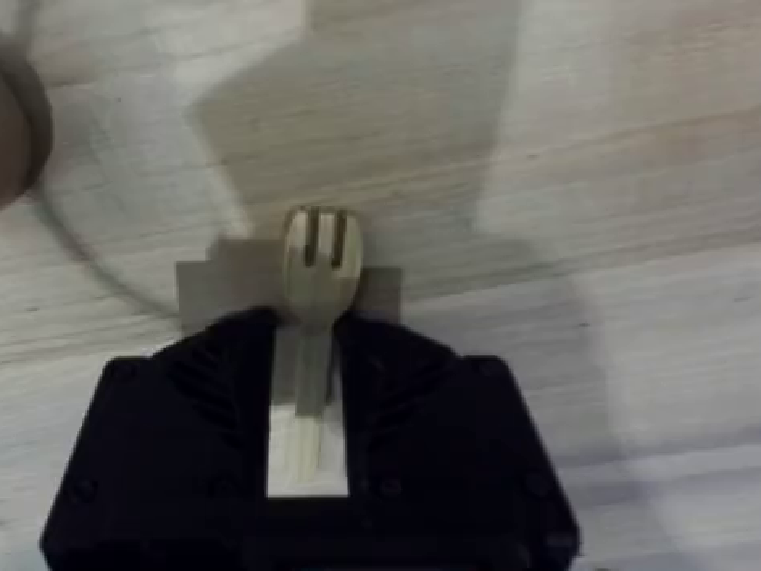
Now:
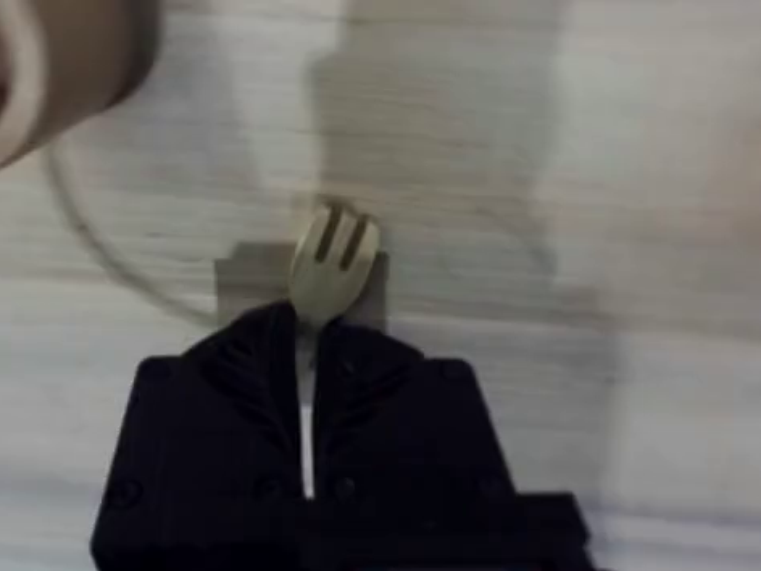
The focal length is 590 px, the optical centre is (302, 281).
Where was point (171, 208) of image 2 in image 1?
[109, 269]
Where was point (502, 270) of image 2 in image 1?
[442, 246]
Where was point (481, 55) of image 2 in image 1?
[351, 48]
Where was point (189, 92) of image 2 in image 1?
[90, 157]
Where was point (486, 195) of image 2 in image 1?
[401, 179]
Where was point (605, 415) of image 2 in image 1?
[594, 362]
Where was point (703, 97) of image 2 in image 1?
[582, 28]
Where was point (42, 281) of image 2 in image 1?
[14, 367]
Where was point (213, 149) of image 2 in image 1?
[130, 203]
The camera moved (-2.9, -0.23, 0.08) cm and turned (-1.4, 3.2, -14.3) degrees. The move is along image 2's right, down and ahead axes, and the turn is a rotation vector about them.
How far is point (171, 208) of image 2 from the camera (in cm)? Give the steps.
Match in image 1: (109, 269)
Lens distortion: small
Corrected for the turn = (109, 269) rotated by (1.4, -3.2, 14.3) degrees = (83, 202)
Disparity in x = 83 - 171 = -88 px
Pixels from centre = 83 - 302 = -219 px
Depth = (focal length · move right - pixels from centre · move ahead) / disparity = (590 · (-2.9) - (-219) · 0.08) / (-88) = (-1711 - (-17.52)) / (-88) = -1693.48 / (-88) = 19.2 cm
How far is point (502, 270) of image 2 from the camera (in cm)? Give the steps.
Match in image 1: (442, 246)
Lens distortion: small
Corrected for the turn = (442, 246) rotated by (1.4, -3.2, 14.3) degrees = (414, 263)
Disparity in x = 414 - 502 = -88 px
Pixels from centre = 414 - 302 = 112 px
Depth = (focal length · move right - pixels from centre · move ahead) / disparity = (590 · (-2.9) - 112 · 0.08) / (-88) = (-1711 - 8.96) / (-88) = -1719.96 / (-88) = 19.5 cm
